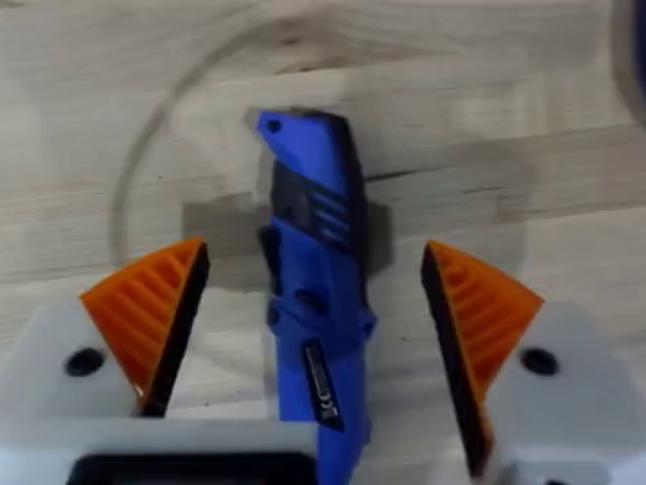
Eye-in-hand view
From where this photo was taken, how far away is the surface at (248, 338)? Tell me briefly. Roughly 27.9 cm.
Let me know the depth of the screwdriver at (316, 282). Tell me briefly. Its depth is about 23.2 cm.
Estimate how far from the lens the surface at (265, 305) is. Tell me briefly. About 27.4 cm from the camera.
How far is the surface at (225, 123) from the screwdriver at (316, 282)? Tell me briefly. Best guess: 9.4 cm.
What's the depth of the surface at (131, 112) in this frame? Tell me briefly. I'd estimate 24.4 cm.
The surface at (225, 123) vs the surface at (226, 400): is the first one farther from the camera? Nope
